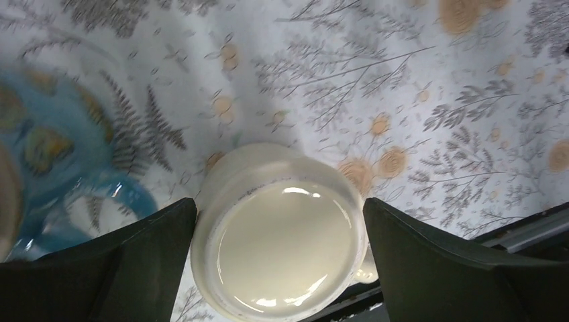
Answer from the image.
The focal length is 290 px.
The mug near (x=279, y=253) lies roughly 2.8 centimetres from the fingertips.
